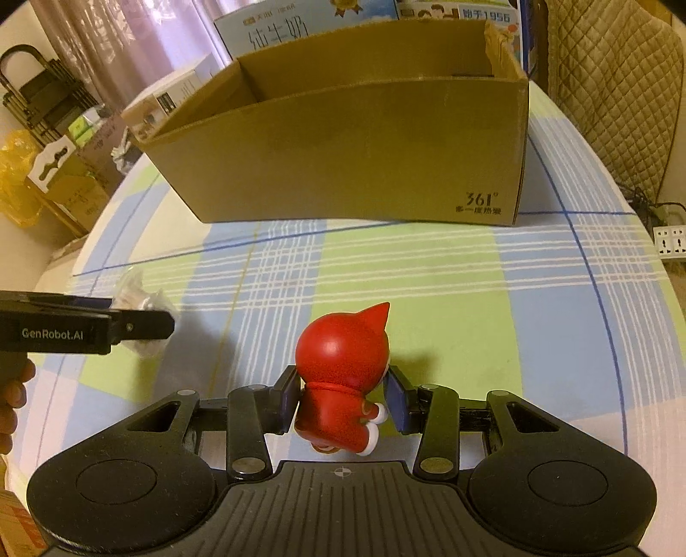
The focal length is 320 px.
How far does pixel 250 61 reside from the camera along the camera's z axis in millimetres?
335

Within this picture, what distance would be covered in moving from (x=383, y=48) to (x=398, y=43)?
0.020 meters

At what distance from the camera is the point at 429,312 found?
21.5 centimetres

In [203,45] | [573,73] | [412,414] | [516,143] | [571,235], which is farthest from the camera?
[203,45]

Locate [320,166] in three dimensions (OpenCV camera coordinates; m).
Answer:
(-0.017, -0.099, 0.231)

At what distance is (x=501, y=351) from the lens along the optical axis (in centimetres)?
18.5

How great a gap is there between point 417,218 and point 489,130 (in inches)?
4.06

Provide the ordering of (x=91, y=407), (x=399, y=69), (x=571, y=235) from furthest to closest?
(x=399, y=69), (x=91, y=407), (x=571, y=235)

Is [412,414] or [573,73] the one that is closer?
[412,414]

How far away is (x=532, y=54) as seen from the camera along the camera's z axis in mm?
329

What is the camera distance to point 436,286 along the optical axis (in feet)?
0.735

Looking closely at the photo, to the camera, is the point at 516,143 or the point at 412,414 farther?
the point at 516,143

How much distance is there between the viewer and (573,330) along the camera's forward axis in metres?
0.174

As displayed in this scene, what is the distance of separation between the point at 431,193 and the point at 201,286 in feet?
0.735

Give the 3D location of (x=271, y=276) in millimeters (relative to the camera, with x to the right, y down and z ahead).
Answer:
(-62, -17, 272)

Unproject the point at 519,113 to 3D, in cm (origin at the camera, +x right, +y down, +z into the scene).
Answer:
(10.4, -10.8, 14.5)

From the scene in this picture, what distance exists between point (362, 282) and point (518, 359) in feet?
0.415

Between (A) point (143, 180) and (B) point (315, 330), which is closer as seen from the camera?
(B) point (315, 330)

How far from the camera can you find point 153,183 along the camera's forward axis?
1.526ft

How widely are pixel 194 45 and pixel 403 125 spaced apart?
4.997 feet

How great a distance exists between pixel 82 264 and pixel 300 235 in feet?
1.390

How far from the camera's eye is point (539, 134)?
0.283m

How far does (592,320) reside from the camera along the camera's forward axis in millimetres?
173
